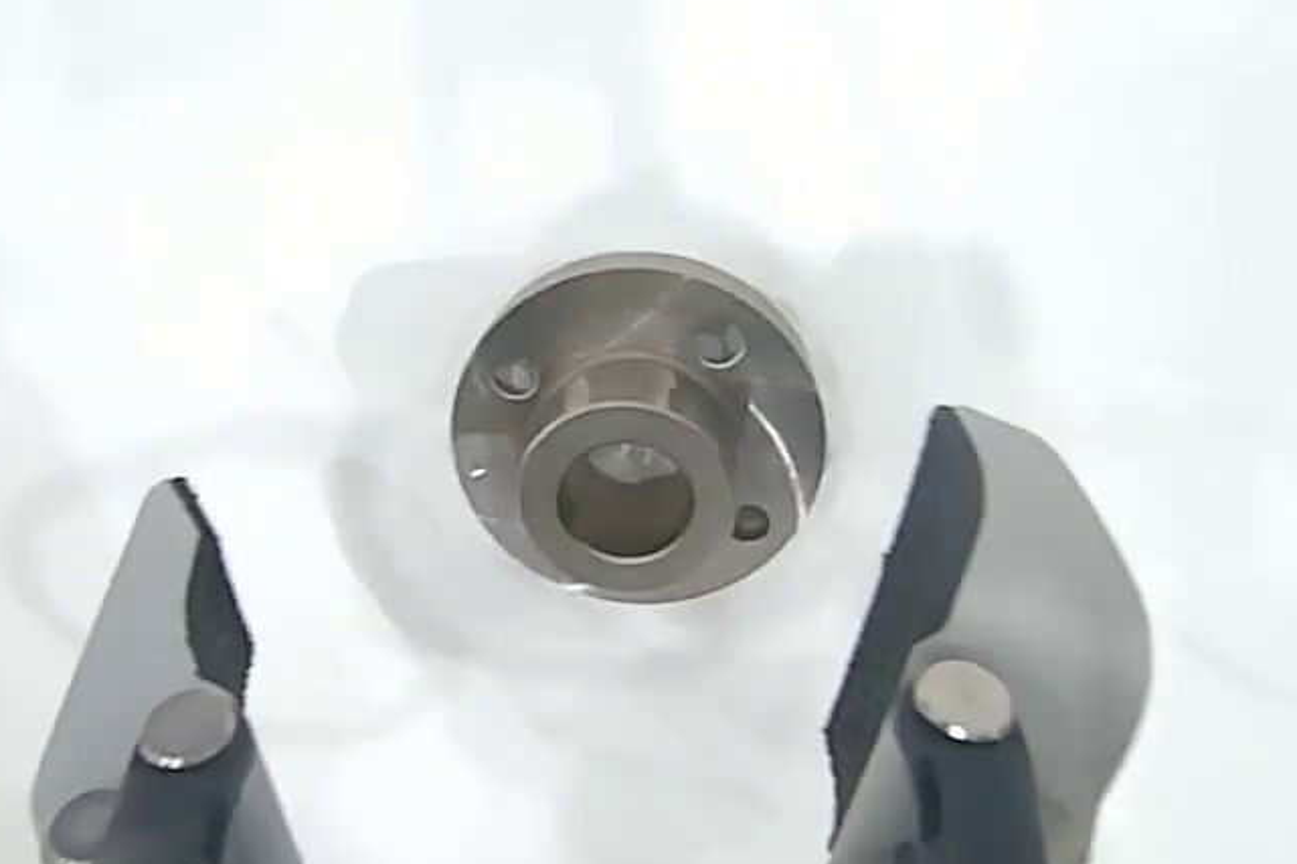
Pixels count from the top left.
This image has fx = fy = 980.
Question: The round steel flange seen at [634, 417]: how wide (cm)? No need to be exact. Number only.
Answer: 5

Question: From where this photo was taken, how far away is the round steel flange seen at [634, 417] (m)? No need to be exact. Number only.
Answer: 0.13

